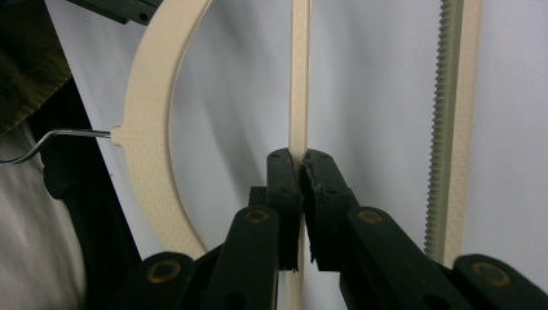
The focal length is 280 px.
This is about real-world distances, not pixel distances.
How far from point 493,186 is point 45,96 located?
29.7 cm

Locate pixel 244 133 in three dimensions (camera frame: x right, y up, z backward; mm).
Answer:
(-17, 12, -164)

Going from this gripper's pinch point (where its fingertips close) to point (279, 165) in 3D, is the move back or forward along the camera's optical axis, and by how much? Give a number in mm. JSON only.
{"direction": "back", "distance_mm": 28}

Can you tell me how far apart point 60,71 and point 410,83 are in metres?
0.244

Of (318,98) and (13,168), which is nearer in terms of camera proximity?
(318,98)

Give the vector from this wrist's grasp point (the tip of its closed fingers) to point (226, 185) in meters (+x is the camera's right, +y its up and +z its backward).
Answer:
(-0.037, -0.012, -0.055)

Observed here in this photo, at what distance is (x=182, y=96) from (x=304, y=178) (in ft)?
0.375

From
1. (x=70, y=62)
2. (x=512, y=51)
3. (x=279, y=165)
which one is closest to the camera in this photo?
(x=279, y=165)

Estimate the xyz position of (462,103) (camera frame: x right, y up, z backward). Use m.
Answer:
(0.056, 0.015, -0.082)

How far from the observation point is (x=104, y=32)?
0.579 feet

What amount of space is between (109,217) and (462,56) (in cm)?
25.3

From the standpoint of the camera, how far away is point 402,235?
0.201ft

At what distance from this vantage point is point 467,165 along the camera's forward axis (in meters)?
0.083

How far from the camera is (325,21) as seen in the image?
0.153m

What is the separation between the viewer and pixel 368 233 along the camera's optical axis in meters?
0.062

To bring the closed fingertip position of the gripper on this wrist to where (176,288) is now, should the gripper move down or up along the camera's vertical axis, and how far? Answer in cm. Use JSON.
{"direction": "down", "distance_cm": 1.6}

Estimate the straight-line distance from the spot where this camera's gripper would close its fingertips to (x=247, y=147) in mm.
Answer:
58

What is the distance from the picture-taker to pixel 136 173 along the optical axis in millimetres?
91

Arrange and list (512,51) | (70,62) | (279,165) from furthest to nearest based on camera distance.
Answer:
(70,62) > (512,51) > (279,165)

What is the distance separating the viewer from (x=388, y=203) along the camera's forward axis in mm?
151

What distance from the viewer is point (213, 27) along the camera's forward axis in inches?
6.48

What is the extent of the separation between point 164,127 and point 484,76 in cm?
15.3

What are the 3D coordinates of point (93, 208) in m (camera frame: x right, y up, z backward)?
(-0.143, -0.043, -0.221)

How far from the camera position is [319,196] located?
0.235 ft

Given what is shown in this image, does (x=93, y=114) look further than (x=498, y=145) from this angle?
Yes

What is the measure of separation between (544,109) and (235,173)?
0.528ft

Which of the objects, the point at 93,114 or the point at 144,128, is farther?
the point at 93,114
